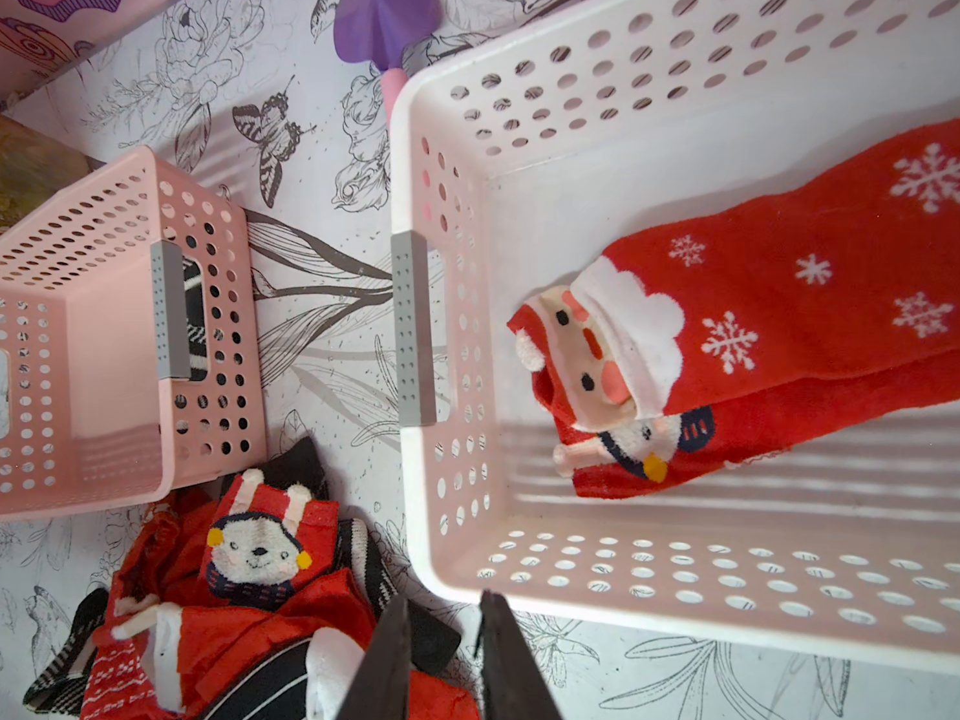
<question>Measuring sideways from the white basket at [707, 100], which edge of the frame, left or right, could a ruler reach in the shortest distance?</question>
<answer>right</answer>
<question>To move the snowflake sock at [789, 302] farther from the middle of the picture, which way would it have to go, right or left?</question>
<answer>right</answer>
